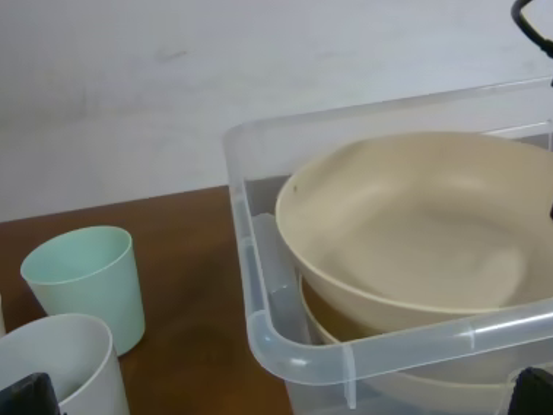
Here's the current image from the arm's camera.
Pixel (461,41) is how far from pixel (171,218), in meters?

I'd say 0.42m.

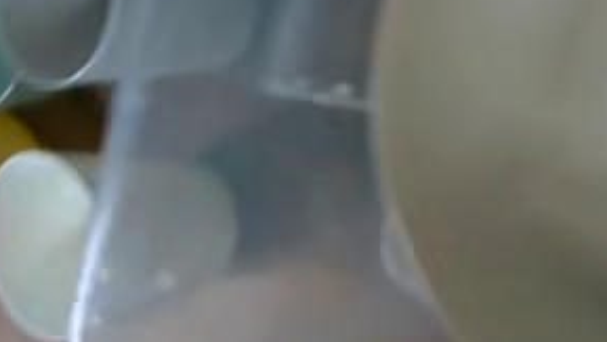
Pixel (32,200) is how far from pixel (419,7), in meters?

I'd say 0.19m.

